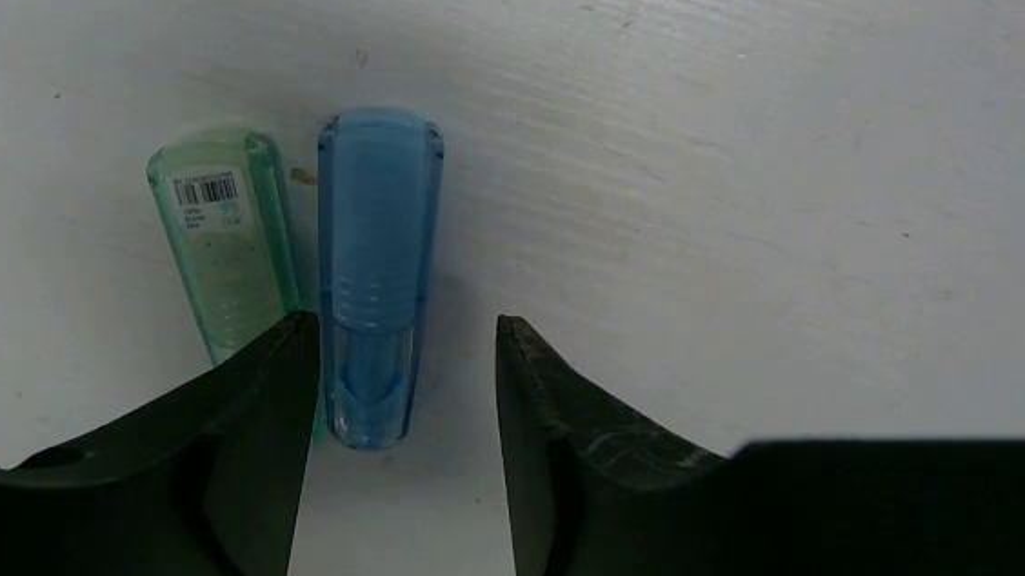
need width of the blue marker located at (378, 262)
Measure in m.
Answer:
roughly 0.024m
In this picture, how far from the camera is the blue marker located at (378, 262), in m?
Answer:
roughly 0.156m
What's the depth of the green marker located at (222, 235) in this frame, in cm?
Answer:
roughly 15.7cm
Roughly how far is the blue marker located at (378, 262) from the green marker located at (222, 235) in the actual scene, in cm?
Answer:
roughly 3.5cm
